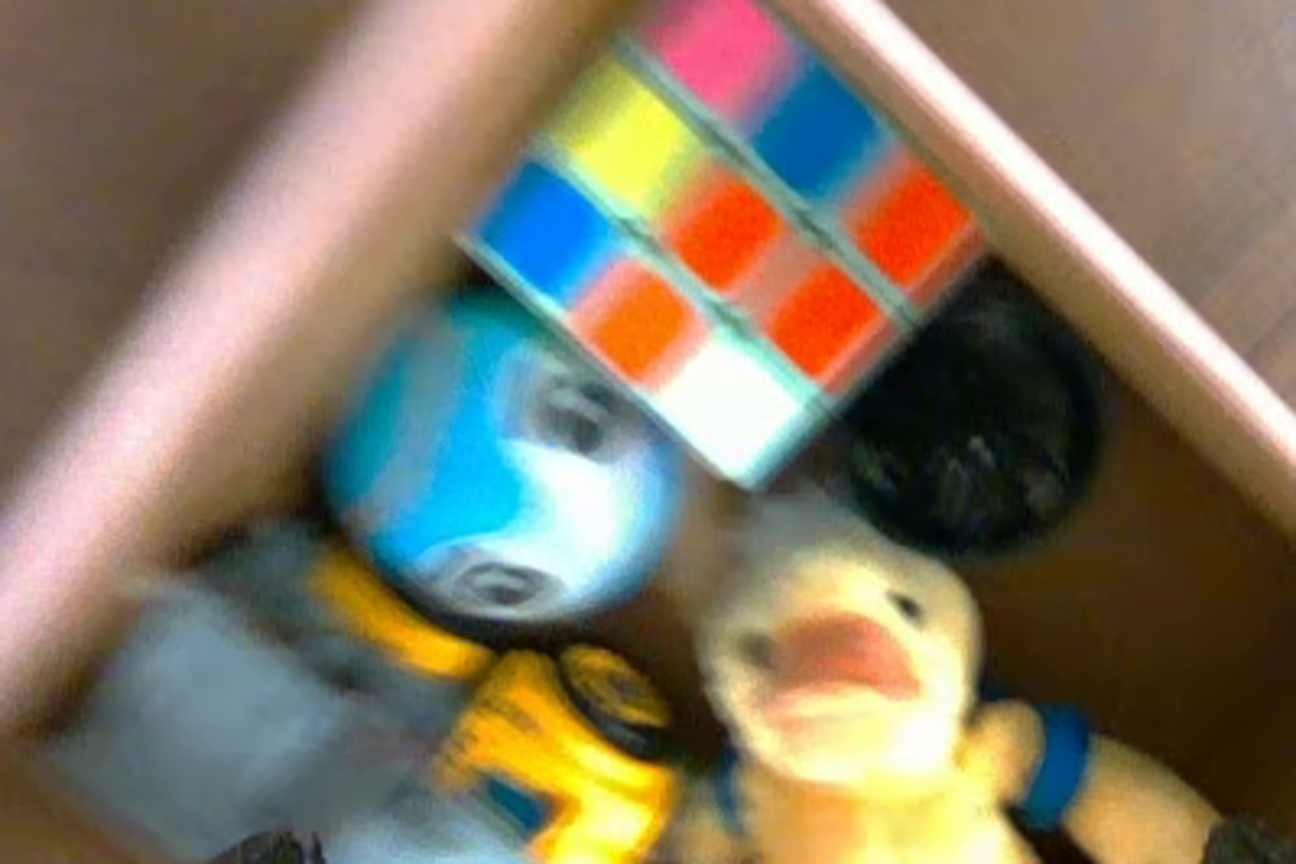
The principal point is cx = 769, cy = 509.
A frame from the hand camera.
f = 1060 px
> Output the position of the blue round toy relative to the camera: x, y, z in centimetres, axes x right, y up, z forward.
[-4.3, 0.7, 16.9]
